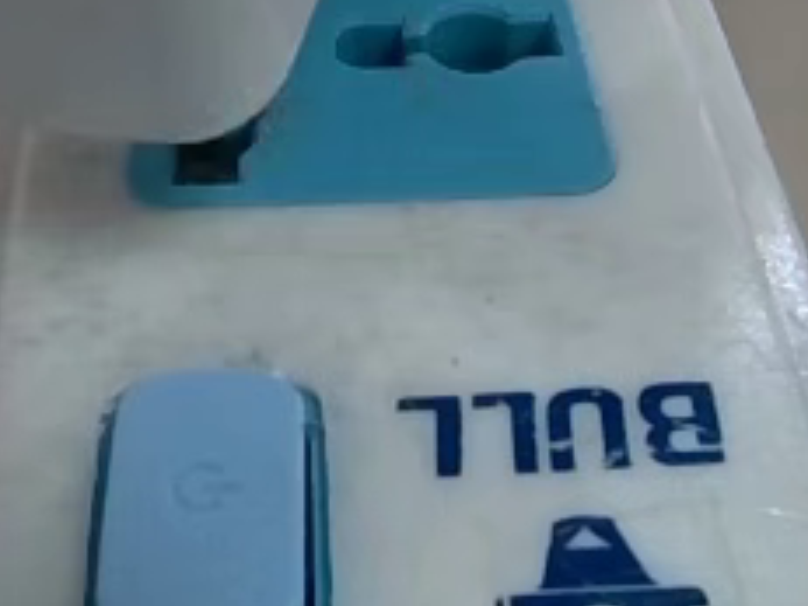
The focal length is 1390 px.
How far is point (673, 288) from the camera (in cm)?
8.5
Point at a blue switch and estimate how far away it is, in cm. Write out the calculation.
Location: (204, 604)
Endpoints: (92, 541), (320, 541)
Apparent size = 320 - 92 = 228 px
Real size ≈ 1.2 cm
Depth = focal length × real size / apparent size = 1390 × 1.2 / 228 = 7.3 cm
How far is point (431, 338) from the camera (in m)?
0.084
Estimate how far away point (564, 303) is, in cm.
8.5
